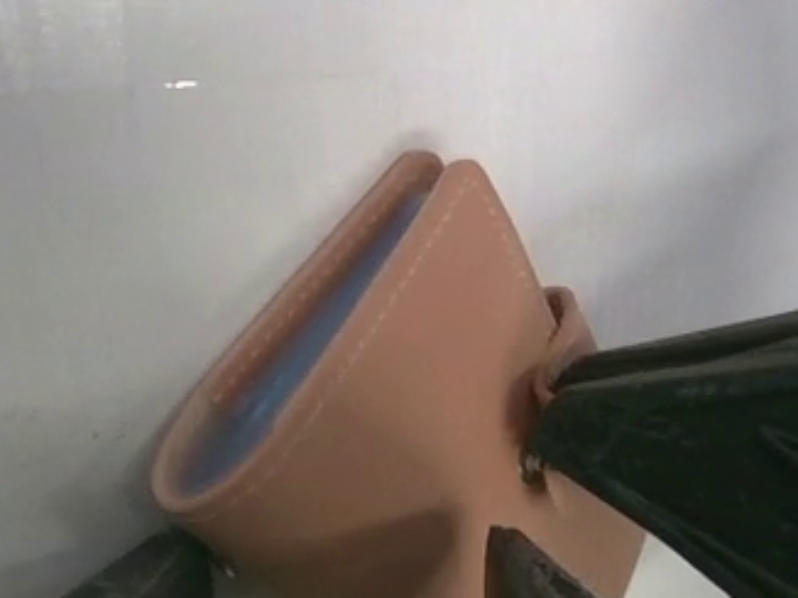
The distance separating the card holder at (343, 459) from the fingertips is 0.5in.
